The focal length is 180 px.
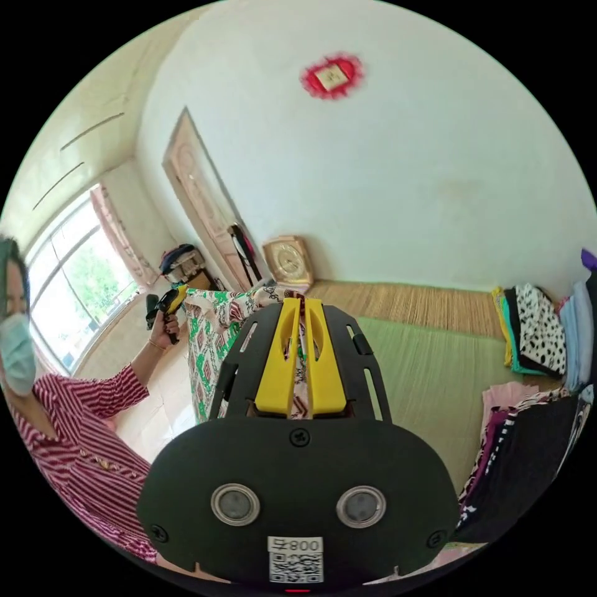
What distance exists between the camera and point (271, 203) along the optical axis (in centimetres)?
103.4

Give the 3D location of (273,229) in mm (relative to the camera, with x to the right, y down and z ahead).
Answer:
(-208, -540, 1191)

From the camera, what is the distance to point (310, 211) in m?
0.939

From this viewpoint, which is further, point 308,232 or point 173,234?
point 173,234

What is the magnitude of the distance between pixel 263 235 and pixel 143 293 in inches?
97.84

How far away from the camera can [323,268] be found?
1198mm

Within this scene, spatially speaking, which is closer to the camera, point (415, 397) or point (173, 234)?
point (415, 397)

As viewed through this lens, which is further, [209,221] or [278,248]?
[209,221]

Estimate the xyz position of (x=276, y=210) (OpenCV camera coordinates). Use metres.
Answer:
(-0.175, -0.617, 1.060)

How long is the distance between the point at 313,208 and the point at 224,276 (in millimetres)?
1784

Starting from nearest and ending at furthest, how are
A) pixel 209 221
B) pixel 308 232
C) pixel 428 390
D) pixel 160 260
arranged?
1. pixel 428 390
2. pixel 308 232
3. pixel 209 221
4. pixel 160 260

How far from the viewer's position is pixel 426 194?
1.796 ft

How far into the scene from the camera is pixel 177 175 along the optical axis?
4.647ft

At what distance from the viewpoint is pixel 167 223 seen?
2231 millimetres

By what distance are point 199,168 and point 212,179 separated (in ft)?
0.732

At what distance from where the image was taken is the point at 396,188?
23.98 inches

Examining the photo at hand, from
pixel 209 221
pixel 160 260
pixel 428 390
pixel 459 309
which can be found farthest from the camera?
pixel 160 260

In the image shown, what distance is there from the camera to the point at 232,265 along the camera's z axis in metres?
2.150

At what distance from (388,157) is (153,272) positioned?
3280 millimetres

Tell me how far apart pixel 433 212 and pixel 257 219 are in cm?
113.2

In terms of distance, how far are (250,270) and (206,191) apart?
2.952 feet

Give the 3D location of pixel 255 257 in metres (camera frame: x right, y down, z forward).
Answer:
(-0.427, -0.424, 1.514)

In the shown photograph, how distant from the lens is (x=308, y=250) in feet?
3.813
